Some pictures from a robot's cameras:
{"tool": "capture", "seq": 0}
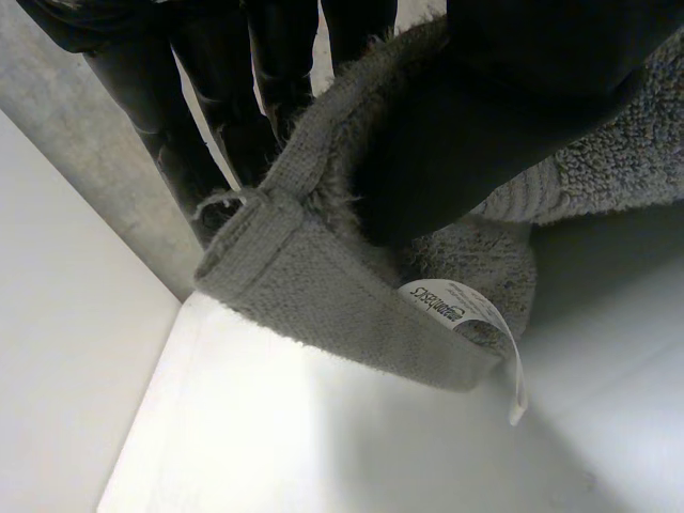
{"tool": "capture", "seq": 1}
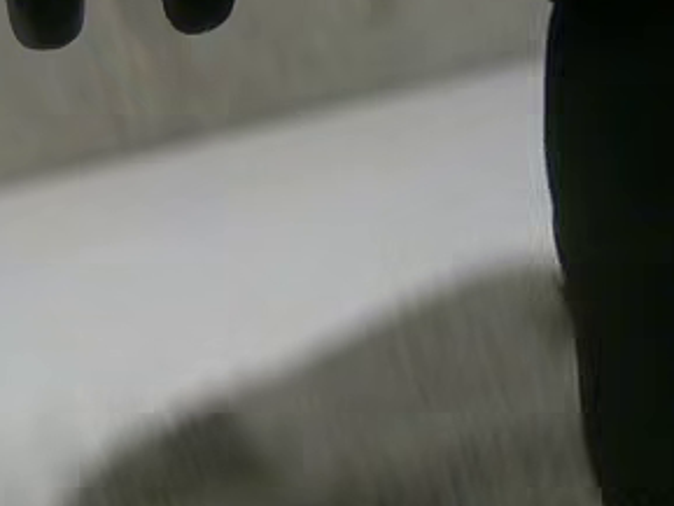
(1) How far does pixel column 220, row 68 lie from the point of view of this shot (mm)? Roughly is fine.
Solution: Close to 699 mm.
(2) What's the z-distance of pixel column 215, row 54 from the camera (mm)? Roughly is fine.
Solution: Looks like 693 mm.
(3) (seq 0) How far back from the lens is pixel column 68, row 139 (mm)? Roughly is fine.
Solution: It's 585 mm away.
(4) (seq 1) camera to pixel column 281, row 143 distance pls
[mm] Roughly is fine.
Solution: Around 688 mm.
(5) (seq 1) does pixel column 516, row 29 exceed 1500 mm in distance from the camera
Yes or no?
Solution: no
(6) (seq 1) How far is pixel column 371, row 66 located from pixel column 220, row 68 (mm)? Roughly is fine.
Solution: 123 mm or so.
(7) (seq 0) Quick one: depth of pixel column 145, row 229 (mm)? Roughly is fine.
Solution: I'd estimate 645 mm.
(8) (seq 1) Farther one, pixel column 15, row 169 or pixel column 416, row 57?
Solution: Pixel column 416, row 57 is further away.
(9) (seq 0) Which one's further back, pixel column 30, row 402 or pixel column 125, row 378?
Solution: Pixel column 125, row 378, it's more distant.
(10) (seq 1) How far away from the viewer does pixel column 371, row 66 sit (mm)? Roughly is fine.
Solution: Looks like 748 mm.
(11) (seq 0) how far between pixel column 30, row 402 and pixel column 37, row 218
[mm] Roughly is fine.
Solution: That's roughly 242 mm.
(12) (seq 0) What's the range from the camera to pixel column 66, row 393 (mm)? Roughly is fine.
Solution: Close to 377 mm.
